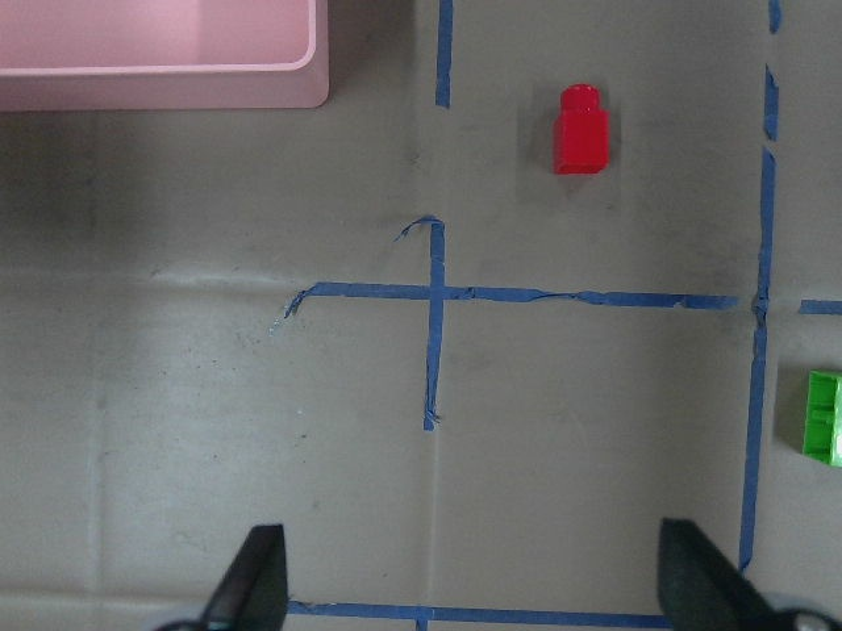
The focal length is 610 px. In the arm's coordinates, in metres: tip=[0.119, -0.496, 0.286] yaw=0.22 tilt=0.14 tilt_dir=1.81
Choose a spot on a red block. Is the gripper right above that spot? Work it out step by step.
Red block: at (580, 130)
Going straight down, the gripper lands at: (443, 405)
Gap right in the picture ≈ 0.095 m
Gap up in the picture ≈ 0.189 m
Picture right, in the arm's axes = (cos(yaw), sin(yaw)) = (cos(0.22), sin(0.22)) = (0.976, 0.218)
Picture up, in the arm's axes = (-sin(yaw), cos(yaw)) = (-0.218, 0.976)
Move = gap right × picture right + gap up × picture up = 0.095 × (0.976, 0.218) + 0.189 × (-0.218, 0.976) = (0.052, 0.205) m
Goal = tip + move = (0.119, -0.496) + (0.052, 0.205) = (0.171, -0.291) m
Distance to move = √(0.052² + 0.205²) = 0.211 m
Lined up (within 0.02 m)? 0.211 ≥ 0.02, so no
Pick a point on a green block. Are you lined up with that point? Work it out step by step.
Green block: at (822, 426)
Going straight down, the gripper lands at: (443, 405)
Gap right in the picture ≈ 0.275 m
Gap up in the picture ≈ -0.021 m
Picture right, in the arm's axes = (cos(yaw), sin(yaw)) = (cos(0.22), sin(0.22)) = (0.976, 0.218)
Picture up, in the arm's axes = (-sin(yaw), cos(yaw)) = (-0.218, 0.976)
Move = gap right × picture right + gap up × picture up = 0.275 × (0.976, 0.218) + (-0.021) × (-0.218, 0.976) = (0.273, 0.039) m
Goal = tip + move = (0.119, -0.496) + (0.273, 0.039) = (0.392, -0.457) m
Distance to move = √(0.273² + 0.039²) = 0.276 m
Lined up (within 0.02 m)? 0.276 ≥ 0.02, so no
